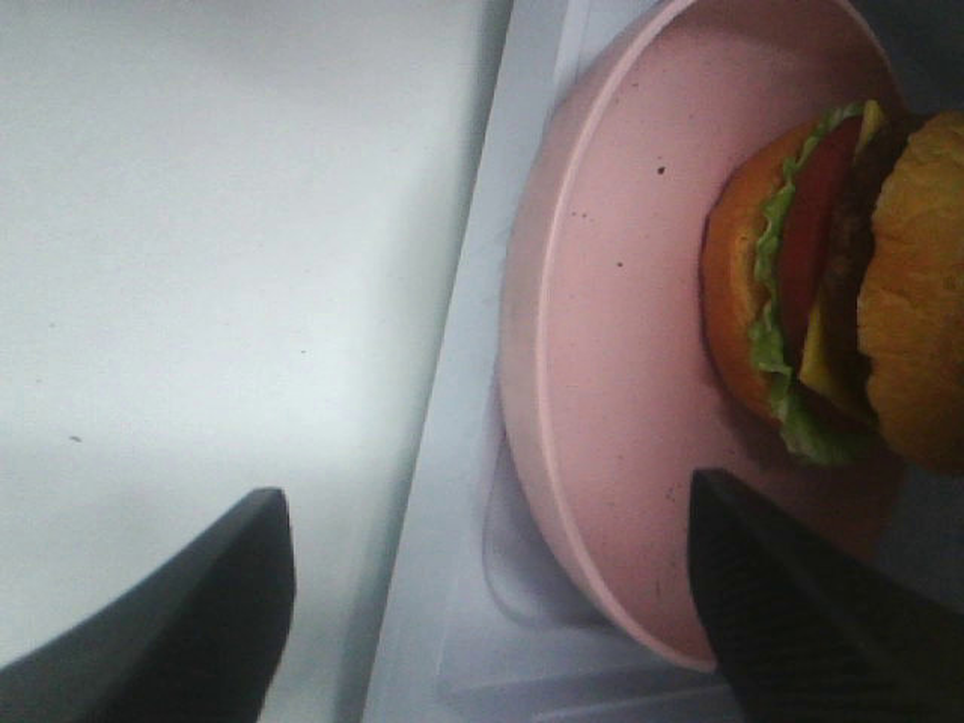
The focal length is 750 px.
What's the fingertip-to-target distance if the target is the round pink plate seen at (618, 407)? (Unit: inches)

roughly 4.9 inches

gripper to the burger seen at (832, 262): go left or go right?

right

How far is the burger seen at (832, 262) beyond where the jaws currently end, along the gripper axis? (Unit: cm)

roughly 10.7 centimeters

